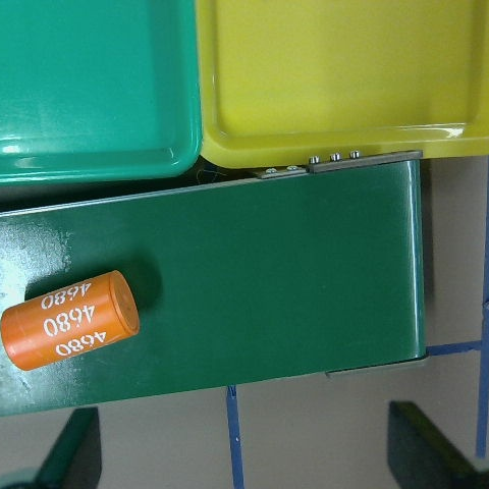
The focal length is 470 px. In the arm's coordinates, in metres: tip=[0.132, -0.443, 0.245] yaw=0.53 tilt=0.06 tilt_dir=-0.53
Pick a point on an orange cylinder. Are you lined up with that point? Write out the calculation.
Orange cylinder: pixel (85, 316)
Where the gripper would land: (215, 283)
Error right in the picture ≈ -0.086 m
Error up in the picture ≈ -0.010 m
Picture right, in the arm's axes = (cos(yaw), sin(yaw)) = (cos(0.53), sin(0.53)) = (0.863, 0.506)
Picture up, in the arm's axes = (-sin(yaw), cos(yaw)) = (-0.506, 0.863)
Move = error right × picture right + error up × picture up = -0.086 × (0.863, 0.506) + (-0.010) × (-0.506, 0.863) = (-0.069, -0.052) m
Target = tip + move = (0.132, -0.443) + (-0.069, -0.052) = (0.063, -0.495) m
Distance to move = √((-0.069)² + (-0.052)²) = 0.086 m
Lined up (within 0.02 m)? 0.086 ≥ 0.02, so no
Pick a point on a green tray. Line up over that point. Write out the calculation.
Green tray: pixel (18, 91)
Where the gripper would land: (215, 283)
Error right in the picture ≈ -0.146 m
Error up in the picture ≈ 0.145 m
Picture right, in the arm's axes = (cos(yaw), sin(yaw)) = (cos(0.53), sin(0.53)) = (0.863, 0.506)
Picture up, in the arm's axes = (-sin(yaw), cos(yaw)) = (-0.506, 0.863)
Move = error right × picture right + error up × picture up = -0.146 × (0.863, 0.506) + 0.145 × (-0.506, 0.863) = (-0.199, 0.051) m
Target = tip + move = (0.132, -0.443) + (-0.199, 0.051) = (-0.067, -0.392) m
Distance to move = √((-0.199)² + 0.051²) = 0.205 m
Lined up before moving (within 0.02 m)? 0.205 ≥ 0.02, so no
